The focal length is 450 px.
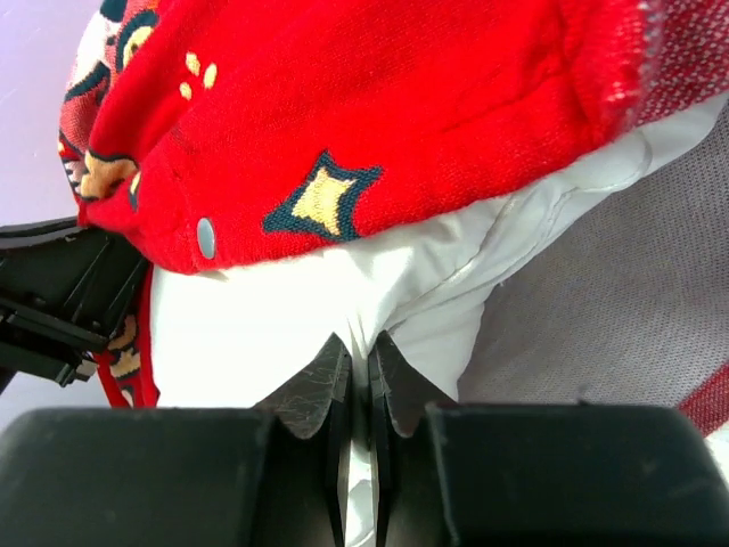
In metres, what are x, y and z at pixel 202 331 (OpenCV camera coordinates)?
(-0.083, 0.031, 0.234)

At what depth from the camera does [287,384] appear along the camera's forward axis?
0.302 ft

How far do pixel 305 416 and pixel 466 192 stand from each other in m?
0.093

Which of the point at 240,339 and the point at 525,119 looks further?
the point at 240,339

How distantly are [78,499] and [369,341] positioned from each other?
10.0 centimetres

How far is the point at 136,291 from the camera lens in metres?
0.264

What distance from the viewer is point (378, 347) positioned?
119 millimetres

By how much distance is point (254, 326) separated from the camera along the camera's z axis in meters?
0.206

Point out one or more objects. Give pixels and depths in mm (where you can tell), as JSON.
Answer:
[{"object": "white pillow", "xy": [367, 362]}, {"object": "metal snap", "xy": [206, 238], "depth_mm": 203}]

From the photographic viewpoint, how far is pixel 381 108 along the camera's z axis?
15.7 cm

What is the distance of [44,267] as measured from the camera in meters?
0.221

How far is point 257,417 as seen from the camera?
0.125ft

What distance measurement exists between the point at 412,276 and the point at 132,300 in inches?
7.57

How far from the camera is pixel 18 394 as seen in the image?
0.666 meters

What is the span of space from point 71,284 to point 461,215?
205 millimetres

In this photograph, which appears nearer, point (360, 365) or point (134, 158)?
point (360, 365)

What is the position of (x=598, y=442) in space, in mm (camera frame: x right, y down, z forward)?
(17, 12, 31)

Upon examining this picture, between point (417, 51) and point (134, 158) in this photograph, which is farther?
point (134, 158)
